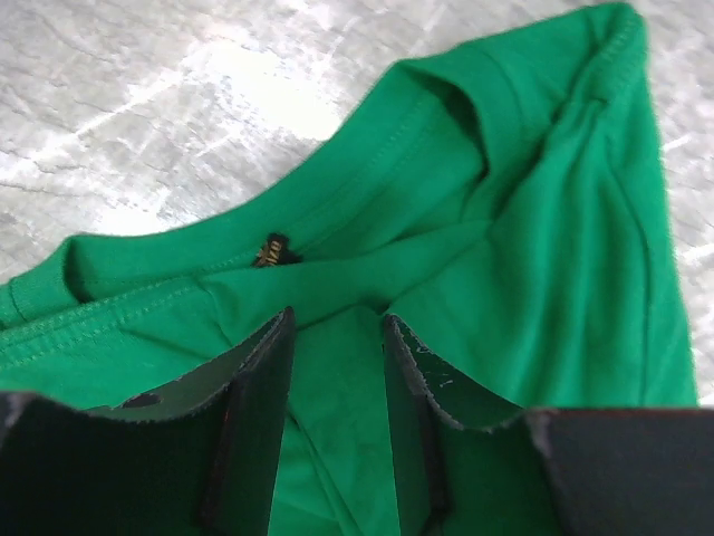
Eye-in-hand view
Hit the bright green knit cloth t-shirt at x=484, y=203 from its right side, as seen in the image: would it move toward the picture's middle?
yes
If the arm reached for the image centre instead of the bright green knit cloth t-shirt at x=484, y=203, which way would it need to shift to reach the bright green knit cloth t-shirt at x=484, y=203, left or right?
right
